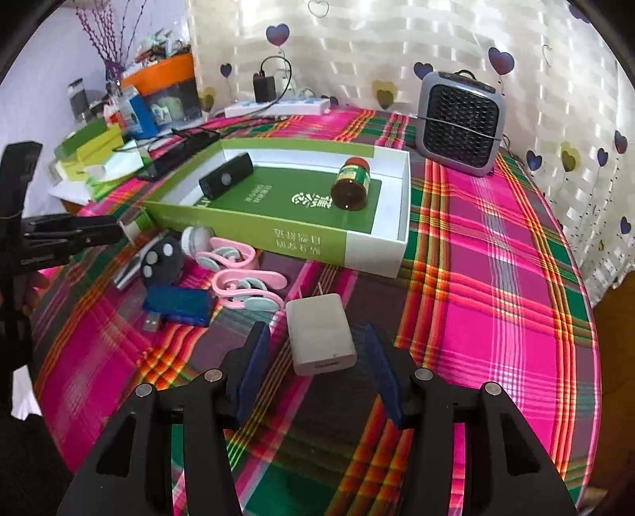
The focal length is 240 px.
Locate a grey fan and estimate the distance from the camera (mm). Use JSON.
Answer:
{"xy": [460, 123], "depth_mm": 224}

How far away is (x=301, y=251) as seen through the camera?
171 millimetres

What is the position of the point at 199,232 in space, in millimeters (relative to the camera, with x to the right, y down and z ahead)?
(-89, -26, 171)

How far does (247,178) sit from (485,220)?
264 mm

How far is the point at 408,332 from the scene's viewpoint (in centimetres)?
13.8

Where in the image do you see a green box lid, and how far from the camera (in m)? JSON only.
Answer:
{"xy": [254, 228], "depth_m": 0.168}

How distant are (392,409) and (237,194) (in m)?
0.24

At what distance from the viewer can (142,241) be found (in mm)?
206

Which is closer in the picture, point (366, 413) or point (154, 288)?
point (366, 413)

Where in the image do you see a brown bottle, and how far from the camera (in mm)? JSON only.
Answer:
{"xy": [352, 183], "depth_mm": 189}

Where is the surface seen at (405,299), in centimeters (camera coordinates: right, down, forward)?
(5.9, 2.2, 15.3)

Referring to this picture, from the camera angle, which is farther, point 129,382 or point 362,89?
point 362,89

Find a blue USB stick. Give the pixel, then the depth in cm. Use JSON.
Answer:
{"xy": [177, 304], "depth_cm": 14.1}

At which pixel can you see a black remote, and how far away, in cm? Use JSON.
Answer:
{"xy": [161, 258], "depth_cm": 16.3}

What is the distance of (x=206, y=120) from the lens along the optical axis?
516 mm

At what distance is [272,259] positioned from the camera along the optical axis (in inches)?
7.12

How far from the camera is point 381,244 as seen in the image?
0.14m

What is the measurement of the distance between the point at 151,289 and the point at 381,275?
16.6 cm

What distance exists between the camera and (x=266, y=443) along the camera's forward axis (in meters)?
0.10

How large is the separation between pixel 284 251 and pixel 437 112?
25.6 centimetres

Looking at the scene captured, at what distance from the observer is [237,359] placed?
0.09 meters

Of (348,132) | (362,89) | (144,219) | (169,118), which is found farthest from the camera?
(169,118)

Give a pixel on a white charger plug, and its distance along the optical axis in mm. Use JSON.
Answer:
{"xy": [320, 335], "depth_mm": 119}
